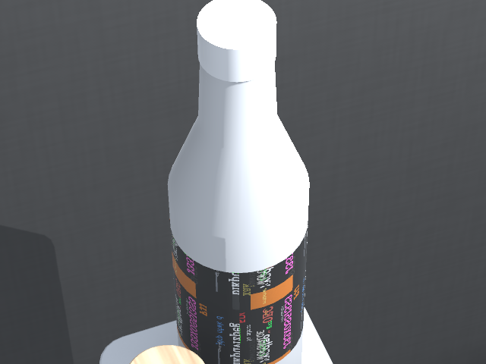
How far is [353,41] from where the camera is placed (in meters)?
0.732

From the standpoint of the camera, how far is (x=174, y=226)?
0.630 metres

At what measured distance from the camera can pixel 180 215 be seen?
616 mm

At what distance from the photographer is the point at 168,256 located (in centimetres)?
81.0

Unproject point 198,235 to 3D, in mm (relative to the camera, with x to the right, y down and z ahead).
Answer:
(-18, 22, 614)

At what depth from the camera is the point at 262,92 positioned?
570 millimetres

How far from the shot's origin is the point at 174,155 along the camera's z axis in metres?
0.751

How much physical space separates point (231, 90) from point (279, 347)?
0.522 feet

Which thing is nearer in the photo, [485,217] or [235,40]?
[235,40]

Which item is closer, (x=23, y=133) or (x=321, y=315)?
(x=23, y=133)

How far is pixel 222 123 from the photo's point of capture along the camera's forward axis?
0.579 metres

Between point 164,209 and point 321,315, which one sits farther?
point 321,315

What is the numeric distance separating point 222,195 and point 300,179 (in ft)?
0.122

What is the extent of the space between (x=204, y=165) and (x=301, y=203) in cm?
4.8

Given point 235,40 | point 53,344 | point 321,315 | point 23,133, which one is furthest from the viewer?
point 321,315

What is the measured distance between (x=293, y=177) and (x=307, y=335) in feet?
0.511

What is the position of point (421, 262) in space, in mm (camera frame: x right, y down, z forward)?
(108, 48, 895)

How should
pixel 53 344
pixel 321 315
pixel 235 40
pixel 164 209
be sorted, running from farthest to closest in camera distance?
pixel 321 315, pixel 53 344, pixel 164 209, pixel 235 40

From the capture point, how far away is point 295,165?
612 millimetres

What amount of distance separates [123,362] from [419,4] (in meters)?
0.229

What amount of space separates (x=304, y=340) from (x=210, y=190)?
0.167 metres

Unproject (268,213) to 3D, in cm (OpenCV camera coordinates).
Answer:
(1.0, 1.3, 60.5)

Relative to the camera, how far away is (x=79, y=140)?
0.720m
